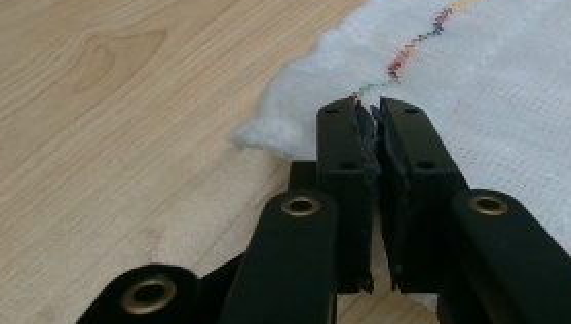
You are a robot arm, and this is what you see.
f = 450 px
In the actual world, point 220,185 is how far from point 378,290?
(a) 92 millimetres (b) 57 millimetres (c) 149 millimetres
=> b
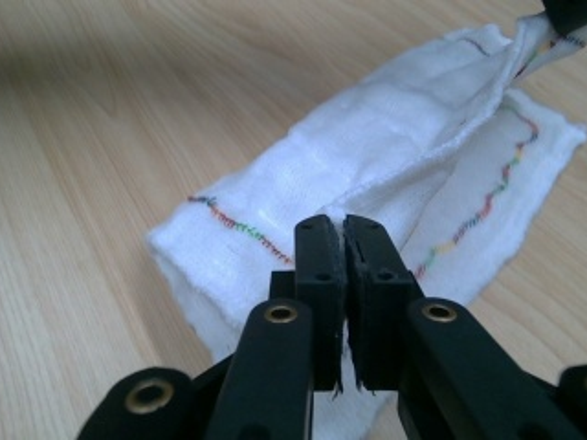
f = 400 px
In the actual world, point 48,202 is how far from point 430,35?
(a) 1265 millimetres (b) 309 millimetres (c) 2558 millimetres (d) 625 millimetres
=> b
